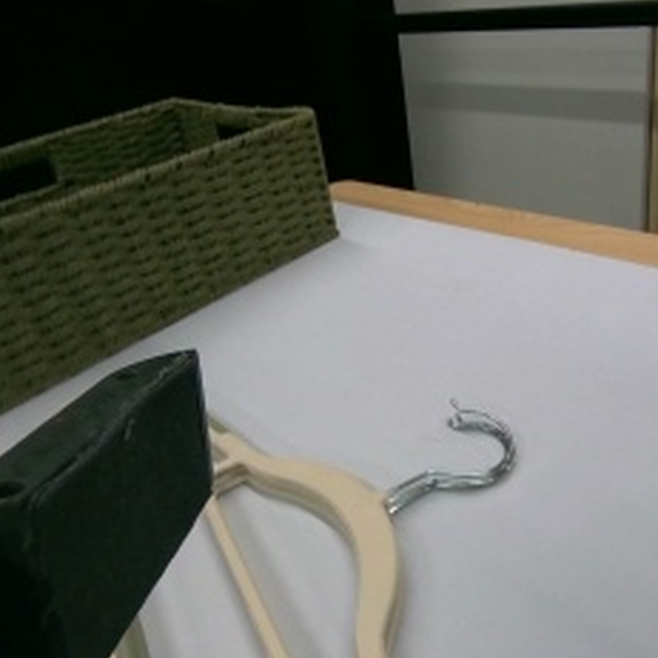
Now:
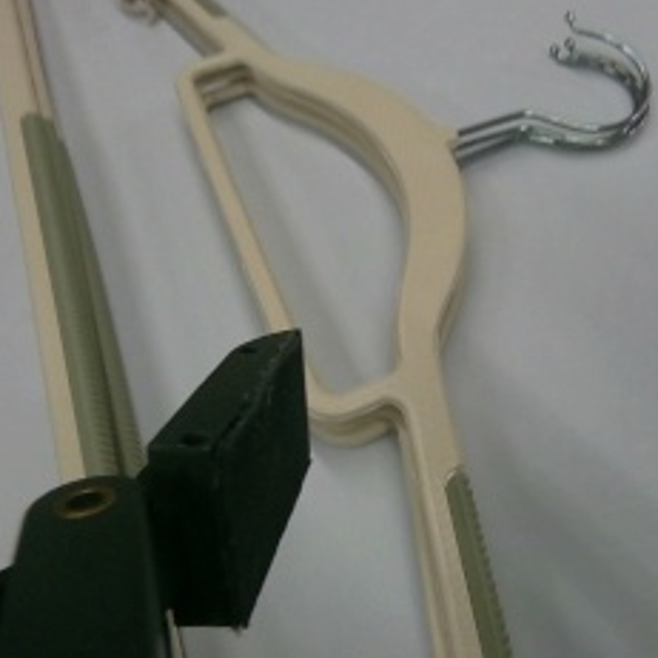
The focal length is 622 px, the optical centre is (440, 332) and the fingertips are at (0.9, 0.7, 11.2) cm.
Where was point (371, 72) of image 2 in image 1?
[328, 455]
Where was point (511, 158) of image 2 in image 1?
[428, 501]
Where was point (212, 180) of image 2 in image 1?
[222, 550]
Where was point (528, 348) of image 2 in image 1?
[451, 641]
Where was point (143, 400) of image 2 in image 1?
out of view
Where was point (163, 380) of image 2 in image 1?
out of view
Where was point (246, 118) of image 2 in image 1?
[244, 499]
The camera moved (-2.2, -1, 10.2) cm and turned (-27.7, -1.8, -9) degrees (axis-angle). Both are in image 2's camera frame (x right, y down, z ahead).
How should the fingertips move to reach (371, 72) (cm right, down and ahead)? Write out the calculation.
Match in image 1: (328, 455)
Lens distortion: small
Corrected for the turn = (328, 455) rotated by (27.7, 1.8, 9) degrees = (352, 131)
Shift in y = 131 − 72 = 59 px
Pixels from centre = 131 − 332 = -201 px
Depth = (focal length × move down − pixels from centre × move ahead) ÷ shift = (622 × (-1) − (-201) × 10.2) ÷ 59 = (-622 − (-2050.2)) ÷ 59 = 1428.2 ÷ 59 = 24.2 cm
Right of the camera = (x − centre x) × depth ÷ focal length = (371 − 440) × 24.2 ÷ 622 = -2.7 cm
Down from the camera = (y − centre y) × depth ÷ focal length = (72 − 332) × 24.2 ÷ 622 = -10.1 cm
Offset = (right, down, depth) − fingertips = (-2.7, -10.1, 24.2) − (0.9, 0.7, 11.2) = (-3.6, -10.8, 13.0) cm
Would closing now pinch that exact spot? no
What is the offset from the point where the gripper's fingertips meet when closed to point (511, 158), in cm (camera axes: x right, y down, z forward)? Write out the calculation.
Match in image 1: (428, 501)
Lens distortion: small
Corrected for the turn = (428, 501) rotated by (27.7, 1.8, 9) degrees = (446, 193)
Shift in x = 446 − 511 = -65 px
Pixels from centre = 446 − 440 = 6 px
Depth = (focal length × move right − pixels from centre × move ahead) ÷ shift = (622 × (-2.2) − 6 × 10.2) ÷ (-65) = (-1368.4 − 61.2) ÷ (-65) = -1429.6 ÷ (-65) = 22.0 cm
Right of the camera = (x − centre x) × depth ÷ focal length = (511 − 440) × 22.0 ÷ 622 = 2.5 cm
Down from the camera = (y − centre y) × depth ÷ focal length = (158 − 332) × 22.0 ÷ 622 = -6.2 cm
Offset = (right, down, depth) − fingertips = (2.5, -6.2, 22.0) − (0.9, 0.7, 11.2) = (1.6, -6.9, 10.8) cm
Would closing now pinch that exact spot? no
